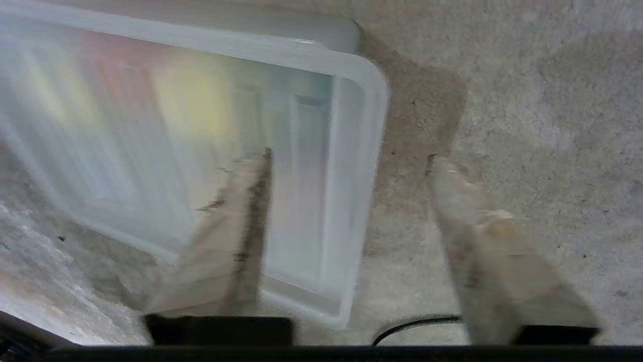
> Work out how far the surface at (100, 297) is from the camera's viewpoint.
I'd estimate 60.2 centimetres.
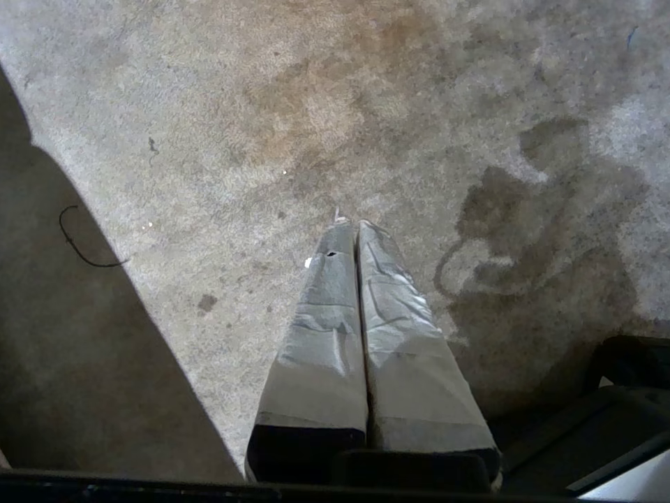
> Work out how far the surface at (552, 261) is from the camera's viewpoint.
I'd estimate 51.3 centimetres.
